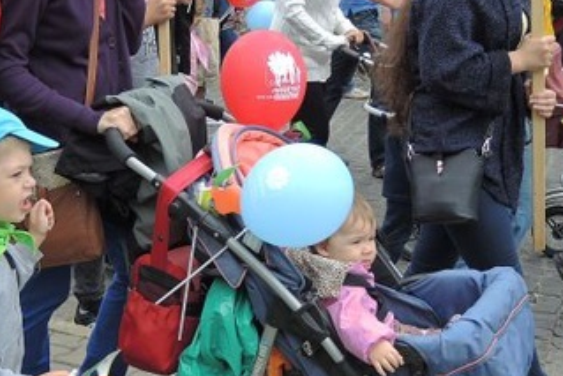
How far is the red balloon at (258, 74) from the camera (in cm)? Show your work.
Edges: (264, 29), (264, 127)
Actual span ≈ 31.7 cm
Span in the image = 127 − 29 = 98 px
Focal length ≈ 1040 px
Distance = focal length × actual span ÷ span in the image = 1040 × 31.7 ÷ 98 = 336.4 cm
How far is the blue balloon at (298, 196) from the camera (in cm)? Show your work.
Edges: (240, 194), (355, 194)
Actual span ≈ 28.7 cm
Span in the image = 355 − 240 = 115 px
Distance = focal length × actual span ÷ span in the image = 1040 × 28.7 ÷ 115 = 259.5 cm
